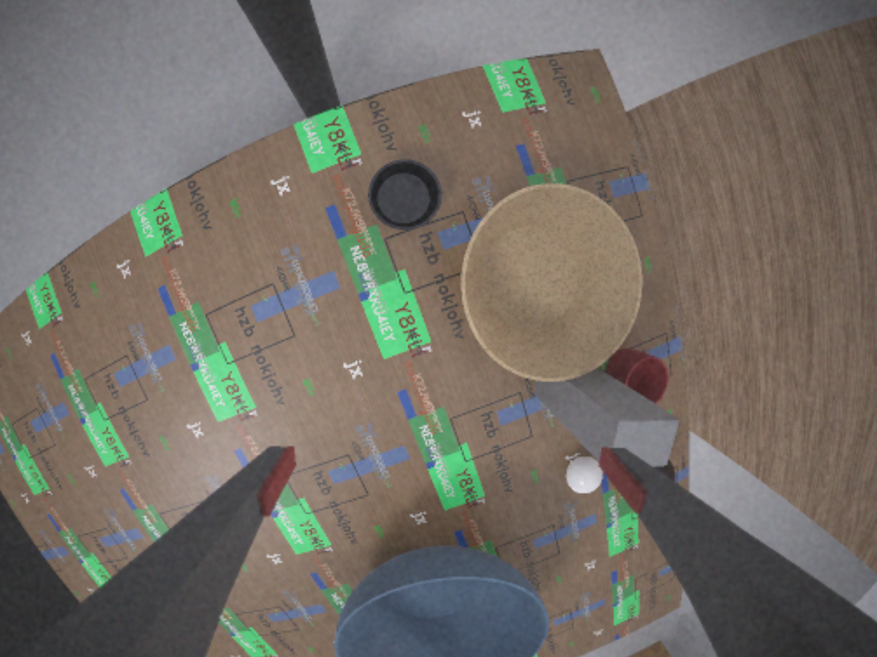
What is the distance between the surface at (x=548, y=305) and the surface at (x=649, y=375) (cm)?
Approximately 13.9 cm
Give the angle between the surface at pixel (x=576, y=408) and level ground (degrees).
Approximately 90 deg
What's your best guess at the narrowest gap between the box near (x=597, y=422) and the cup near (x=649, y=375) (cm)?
Approximately 2.1 cm
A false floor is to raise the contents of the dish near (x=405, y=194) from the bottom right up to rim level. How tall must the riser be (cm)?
Approximately 2.3 cm
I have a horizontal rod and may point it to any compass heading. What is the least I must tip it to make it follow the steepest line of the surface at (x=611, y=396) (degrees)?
Approximately 90 deg
